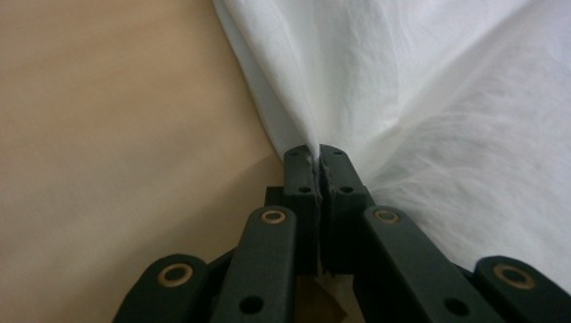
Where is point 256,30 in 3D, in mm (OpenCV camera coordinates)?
(-12, -54, 119)

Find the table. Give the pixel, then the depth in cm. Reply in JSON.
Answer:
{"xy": [100, 133], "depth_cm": 11.2}

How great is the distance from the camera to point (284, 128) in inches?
4.41

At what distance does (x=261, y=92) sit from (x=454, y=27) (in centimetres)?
13.9

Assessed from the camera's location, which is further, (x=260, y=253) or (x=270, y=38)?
(x=270, y=38)

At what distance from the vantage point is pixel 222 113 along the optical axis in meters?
0.123

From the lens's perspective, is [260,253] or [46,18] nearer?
[260,253]

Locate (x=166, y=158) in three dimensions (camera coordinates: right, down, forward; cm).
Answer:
(-4.6, -0.1, 11.3)

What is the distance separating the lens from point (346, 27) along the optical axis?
0.462 feet

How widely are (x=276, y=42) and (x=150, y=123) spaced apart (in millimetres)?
61

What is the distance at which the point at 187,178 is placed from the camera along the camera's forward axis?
0.366ft

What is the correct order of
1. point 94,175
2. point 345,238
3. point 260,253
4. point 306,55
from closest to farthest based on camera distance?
point 260,253, point 345,238, point 94,175, point 306,55

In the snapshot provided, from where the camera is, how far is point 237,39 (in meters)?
0.122

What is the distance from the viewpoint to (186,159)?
114mm

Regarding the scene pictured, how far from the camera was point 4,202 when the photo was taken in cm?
9.9

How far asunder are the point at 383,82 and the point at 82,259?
0.468 ft

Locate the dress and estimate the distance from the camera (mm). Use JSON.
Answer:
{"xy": [438, 100], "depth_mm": 165}

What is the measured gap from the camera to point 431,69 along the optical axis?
166mm

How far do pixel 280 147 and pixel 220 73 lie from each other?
1.87 inches
